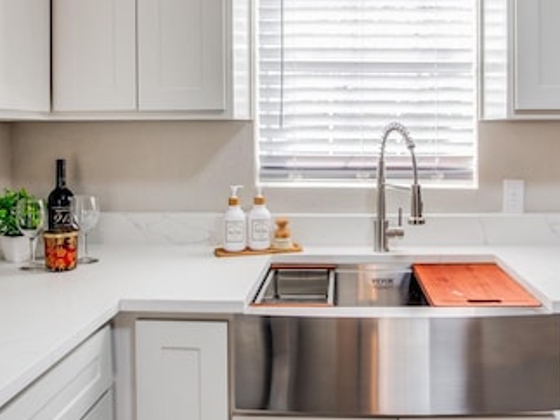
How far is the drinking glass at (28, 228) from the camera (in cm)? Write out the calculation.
Edge pixels: (29, 196), (29, 268)
Physical size ≈ 22.0 cm
Size in pixels = 268 - 196 = 72 px
Focal length ≈ 590 px
Distance from the camera = focal length × physical size / size in pixels = 590 × 22.0 / 72 = 180.3 cm
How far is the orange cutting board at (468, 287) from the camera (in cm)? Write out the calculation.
Edge pixels: (412, 265), (541, 305)
Physical size ≈ 38.3 cm
Size in pixels = √((541 - 412)² + (305 - 265)²) = 135 px
Distance from the camera = focal length × physical size / size in pixels = 590 × 38.3 / 135 = 167.4 cm
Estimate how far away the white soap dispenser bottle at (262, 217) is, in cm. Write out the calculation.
Edge pixels: (260, 192), (260, 250)
Physical size ≈ 19.3 cm
Size in pixels = 250 - 192 = 58 px
Distance from the camera = focal length × physical size / size in pixels = 590 × 19.3 / 58 = 196.3 cm
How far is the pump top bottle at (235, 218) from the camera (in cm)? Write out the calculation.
Edge pixels: (237, 185), (234, 252)
Physical size ≈ 22.0 cm
Size in pixels = √((237 - 234)² + (252 - 185)²) = 67 px
Distance from the camera = focal length × physical size / size in pixels = 590 × 22.0 / 67 = 193.7 cm
